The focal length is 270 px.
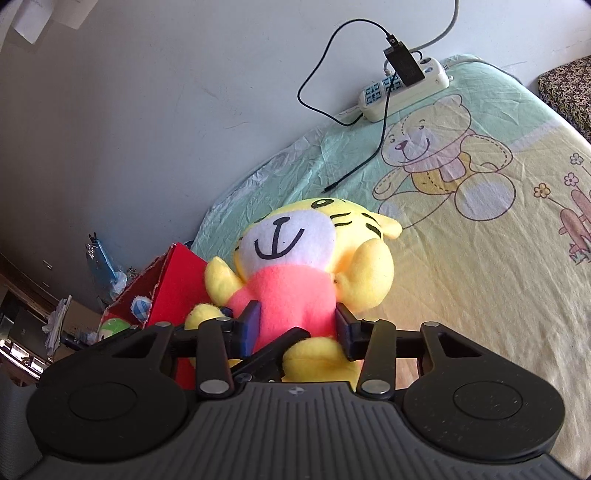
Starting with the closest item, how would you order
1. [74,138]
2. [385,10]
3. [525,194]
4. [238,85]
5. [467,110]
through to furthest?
1. [525,194]
2. [467,110]
3. [385,10]
4. [238,85]
5. [74,138]

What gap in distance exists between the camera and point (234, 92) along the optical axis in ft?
1.65

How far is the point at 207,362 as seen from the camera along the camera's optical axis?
0.07 m

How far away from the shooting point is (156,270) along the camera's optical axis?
33.5 centimetres

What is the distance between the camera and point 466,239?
8.03 inches

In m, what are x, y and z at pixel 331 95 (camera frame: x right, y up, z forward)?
(0.065, 0.287, 0.494)

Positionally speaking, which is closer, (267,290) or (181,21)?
(267,290)

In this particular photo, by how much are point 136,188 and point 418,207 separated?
774 millimetres

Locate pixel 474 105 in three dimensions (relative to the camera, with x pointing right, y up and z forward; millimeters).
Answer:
(231, 176, 275)

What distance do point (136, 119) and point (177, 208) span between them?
11.82 inches

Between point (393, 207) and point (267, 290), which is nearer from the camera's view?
point (267, 290)

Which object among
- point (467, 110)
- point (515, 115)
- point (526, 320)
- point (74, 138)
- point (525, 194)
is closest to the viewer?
point (526, 320)

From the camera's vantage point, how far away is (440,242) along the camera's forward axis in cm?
22.2

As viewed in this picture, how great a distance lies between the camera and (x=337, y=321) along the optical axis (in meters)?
0.12

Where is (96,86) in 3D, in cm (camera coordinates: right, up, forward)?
(-50.4, 38.4, 47.2)

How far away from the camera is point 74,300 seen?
40.03 inches

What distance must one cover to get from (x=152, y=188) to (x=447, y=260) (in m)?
0.77

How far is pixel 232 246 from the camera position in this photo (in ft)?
1.63

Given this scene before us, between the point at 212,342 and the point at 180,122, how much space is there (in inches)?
24.46

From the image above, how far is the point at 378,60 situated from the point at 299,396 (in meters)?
0.55

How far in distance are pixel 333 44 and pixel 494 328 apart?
505 mm

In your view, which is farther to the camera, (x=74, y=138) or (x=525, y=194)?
(x=74, y=138)

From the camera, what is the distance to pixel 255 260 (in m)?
0.16
